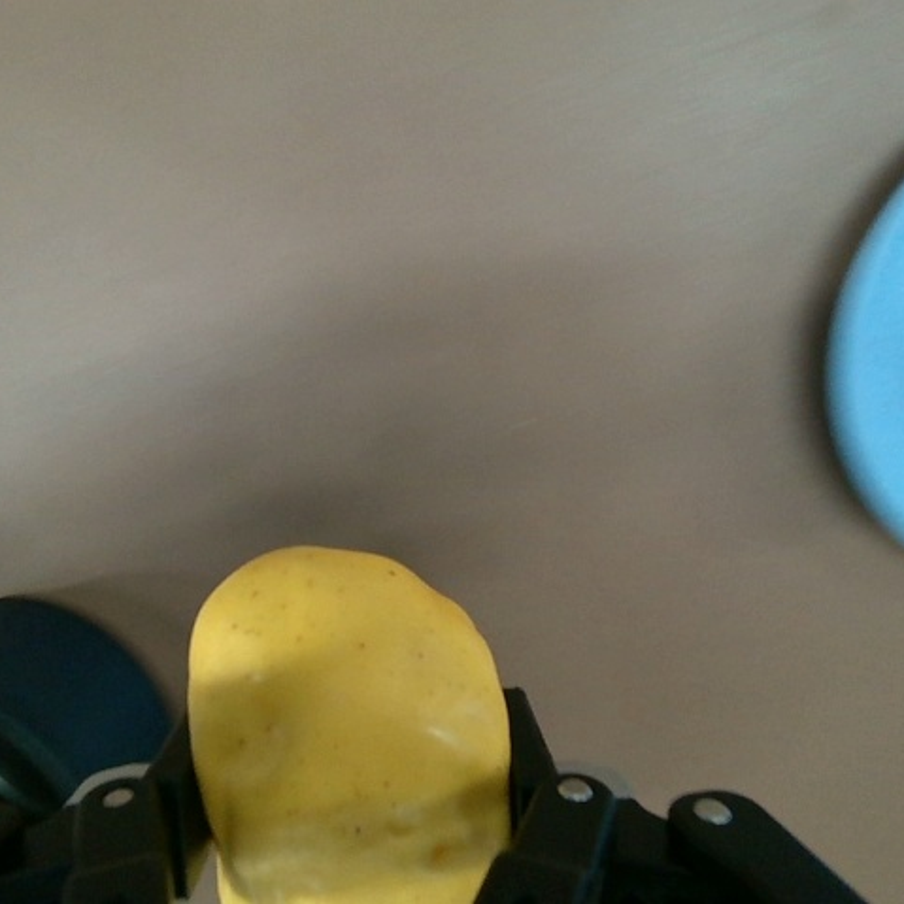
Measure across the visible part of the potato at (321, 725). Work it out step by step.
Actual size ≈ 5.4 cm
Endpoints: (189, 725), (506, 725)
Apparent size = 506 - 189 = 317 px
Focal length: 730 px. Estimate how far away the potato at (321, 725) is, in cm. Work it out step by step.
Depth = focal length × actual size / apparent size = 730 × 5.4 / 317 = 12.4 cm
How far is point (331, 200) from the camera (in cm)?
29.6
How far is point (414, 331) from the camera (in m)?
0.306
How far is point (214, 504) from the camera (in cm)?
35.2
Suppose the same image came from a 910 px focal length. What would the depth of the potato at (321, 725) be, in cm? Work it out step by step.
Depth = focal length × actual size / apparent size = 910 × 5.4 / 317 = 15.5 cm
